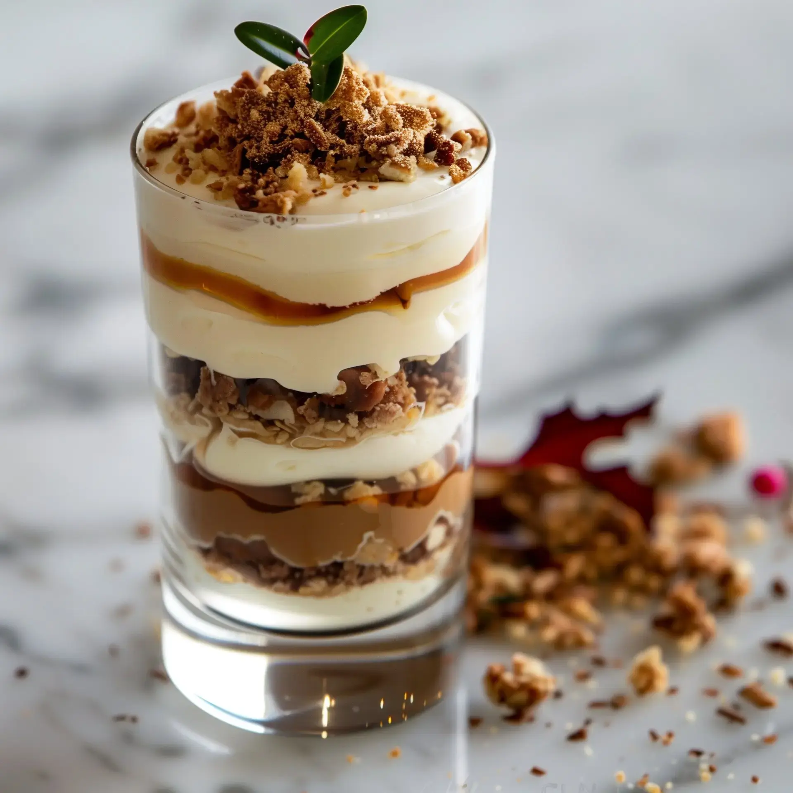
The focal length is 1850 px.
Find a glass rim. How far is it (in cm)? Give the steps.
Location: (297, 217)
Endpoints: (129, 154), (475, 179)
Span in the image = sqrt((475 - 129)^2 + (179 - 154)^2) = 347 px
Physical span ≈ 6.4 cm
Depth = focal length * physical span / span in the image = 1850 * 6.4 / 347 = 34.1 cm
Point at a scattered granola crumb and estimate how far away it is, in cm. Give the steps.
Location: (518, 684)
Endpoints: (485, 686), (555, 683)
Span in the image = sqrt((555 - 485)^2 + (686 - 683)^2) = 70 px
Physical span ≈ 1.5 cm
Depth = focal length * physical span / span in the image = 1850 * 1.5 / 70 = 39.6 cm
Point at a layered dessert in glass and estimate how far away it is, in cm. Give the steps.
Location: (313, 361)
Endpoints: (299, 727), (304, 66)
Span in the image = sqrt((304 - 299)^2 + (727 - 66)^2) = 661 px
Physical span ≈ 12.8 cm
Depth = focal length * physical span / span in the image = 1850 * 12.8 / 661 = 35.8 cm
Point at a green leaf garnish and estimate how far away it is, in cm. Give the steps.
Location: (313, 47)
Endpoints: (245, 45), (359, 34)
Span in the image = sqrt((359 - 245)^2 + (45 - 34)^2) = 115 px
Physical span ≈ 2.2 cm
Depth = focal length * physical span / span in the image = 1850 * 2.2 / 115 = 35.4 cm
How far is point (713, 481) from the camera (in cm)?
49.7
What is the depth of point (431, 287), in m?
0.354
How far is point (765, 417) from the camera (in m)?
0.530
